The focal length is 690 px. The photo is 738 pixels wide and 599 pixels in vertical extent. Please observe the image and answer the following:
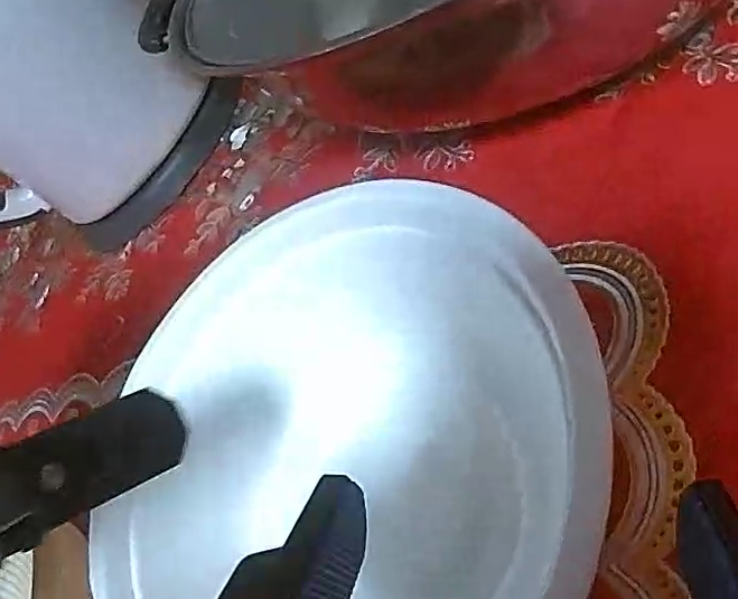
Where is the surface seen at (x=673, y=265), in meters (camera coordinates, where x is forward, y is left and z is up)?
(0.174, -0.082, 0.009)

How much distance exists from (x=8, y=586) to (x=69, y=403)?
101 mm

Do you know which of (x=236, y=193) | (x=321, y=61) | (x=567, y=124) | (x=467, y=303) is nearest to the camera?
(x=467, y=303)

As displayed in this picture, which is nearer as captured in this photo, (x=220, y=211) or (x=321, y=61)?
(x=321, y=61)

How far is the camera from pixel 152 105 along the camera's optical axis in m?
0.345

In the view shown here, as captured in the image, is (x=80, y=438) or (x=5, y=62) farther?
(x=5, y=62)

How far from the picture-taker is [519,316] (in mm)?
142

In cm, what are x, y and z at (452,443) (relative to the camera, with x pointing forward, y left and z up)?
(17.3, -2.1, -3.7)

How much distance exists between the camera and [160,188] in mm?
363

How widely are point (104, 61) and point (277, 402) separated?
0.221m

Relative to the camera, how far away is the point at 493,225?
0.148m

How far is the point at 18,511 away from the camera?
0.113 meters

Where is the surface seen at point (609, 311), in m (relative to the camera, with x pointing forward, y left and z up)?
(0.179, -0.065, -0.003)

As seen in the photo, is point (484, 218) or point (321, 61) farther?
point (321, 61)

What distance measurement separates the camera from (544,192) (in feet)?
0.700

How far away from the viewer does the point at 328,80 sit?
0.199 meters

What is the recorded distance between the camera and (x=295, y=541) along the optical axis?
0.101 m

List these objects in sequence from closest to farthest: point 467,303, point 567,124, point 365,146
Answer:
point 467,303
point 567,124
point 365,146

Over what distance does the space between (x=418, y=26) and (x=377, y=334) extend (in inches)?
3.23

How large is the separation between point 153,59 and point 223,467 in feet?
0.775

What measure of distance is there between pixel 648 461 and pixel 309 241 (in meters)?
0.105

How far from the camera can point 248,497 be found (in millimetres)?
196
